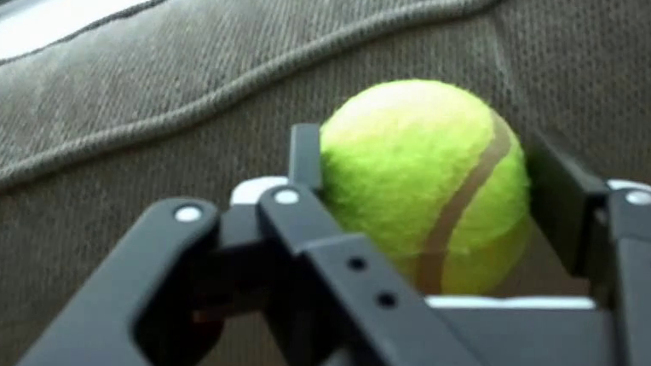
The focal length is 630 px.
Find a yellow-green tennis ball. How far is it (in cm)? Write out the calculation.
Location: (422, 149)
Endpoints: (343, 106), (520, 253)
Size in pixels = √((520 − 343)² + (253 − 106)²) = 230 px
Actual size ≈ 5.9 cm
Distance from the camera = focal length × actual size / size in pixels = 630 × 5.9 / 230 = 16.2 cm
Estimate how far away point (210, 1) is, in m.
0.296
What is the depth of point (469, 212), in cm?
15.1
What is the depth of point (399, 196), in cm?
15.1
